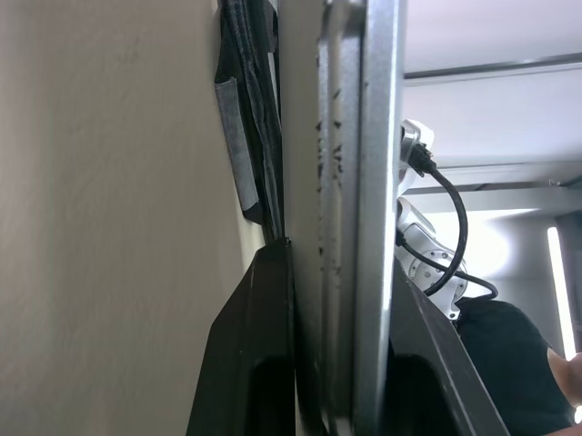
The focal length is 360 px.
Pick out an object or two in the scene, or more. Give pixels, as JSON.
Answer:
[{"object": "slab", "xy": [364, 182]}]

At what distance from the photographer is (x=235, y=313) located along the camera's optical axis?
68 mm

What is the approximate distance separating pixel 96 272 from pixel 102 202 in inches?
0.66

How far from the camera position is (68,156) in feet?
0.256

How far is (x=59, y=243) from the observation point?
0.244 ft

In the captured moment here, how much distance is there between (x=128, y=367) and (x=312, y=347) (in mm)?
55

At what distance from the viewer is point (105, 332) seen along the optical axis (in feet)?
0.275

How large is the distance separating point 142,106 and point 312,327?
0.269 ft

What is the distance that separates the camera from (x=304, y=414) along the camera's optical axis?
0.219 ft

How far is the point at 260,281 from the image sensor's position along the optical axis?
0.071 metres

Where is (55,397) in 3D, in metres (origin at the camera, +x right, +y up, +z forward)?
(-0.047, -0.036, 0.071)

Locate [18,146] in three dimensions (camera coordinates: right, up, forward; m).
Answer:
(-0.052, 0.013, 0.068)

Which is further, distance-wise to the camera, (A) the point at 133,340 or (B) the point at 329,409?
(A) the point at 133,340

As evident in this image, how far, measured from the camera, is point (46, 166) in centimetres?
7.3

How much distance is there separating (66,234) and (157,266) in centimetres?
3.2

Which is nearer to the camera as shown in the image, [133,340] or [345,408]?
[345,408]

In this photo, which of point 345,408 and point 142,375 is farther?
point 142,375

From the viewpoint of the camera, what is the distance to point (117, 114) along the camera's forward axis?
0.094 m
